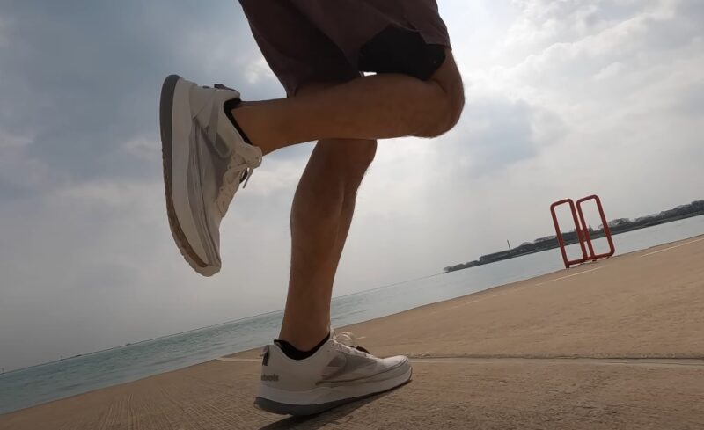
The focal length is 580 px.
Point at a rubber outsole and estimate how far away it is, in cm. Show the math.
Position in the image: (166, 163)
Edge pixels: (165, 80), (194, 270)
Span in pixels = √((194 − 165)² + (270 − 80)²) = 192 px
True span ≈ 28.5 cm
Distance = focal length × true span / span in pixels = 580 × 28.5 / 192 = 86.1 cm
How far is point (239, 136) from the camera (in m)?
0.853
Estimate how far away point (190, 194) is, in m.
0.837
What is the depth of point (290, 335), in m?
0.975
